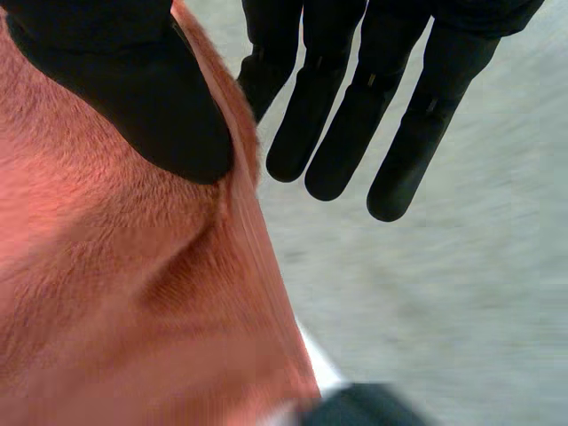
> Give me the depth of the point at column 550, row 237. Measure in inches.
Around 18.0 inches.
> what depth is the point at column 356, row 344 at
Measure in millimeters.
Around 551 millimeters.
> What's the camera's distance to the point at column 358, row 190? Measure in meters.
Around 0.556 meters.
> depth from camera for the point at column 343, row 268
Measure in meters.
Around 0.562 meters.
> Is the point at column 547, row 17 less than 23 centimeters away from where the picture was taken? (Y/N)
N.
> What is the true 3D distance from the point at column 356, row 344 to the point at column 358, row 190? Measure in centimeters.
Around 24.5 centimeters.
